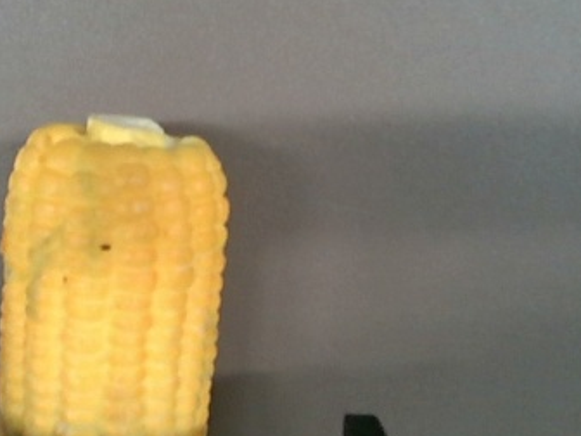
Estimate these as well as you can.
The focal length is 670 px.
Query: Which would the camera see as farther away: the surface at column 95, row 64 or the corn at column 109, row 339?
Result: surface at column 95, row 64
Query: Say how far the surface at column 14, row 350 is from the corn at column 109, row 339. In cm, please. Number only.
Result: 2.2
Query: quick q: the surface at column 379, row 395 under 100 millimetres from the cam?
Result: no
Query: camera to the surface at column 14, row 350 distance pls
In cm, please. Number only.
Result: 13.4
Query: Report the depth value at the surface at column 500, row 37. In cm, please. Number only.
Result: 17.0
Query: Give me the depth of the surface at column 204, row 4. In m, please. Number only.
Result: 0.158
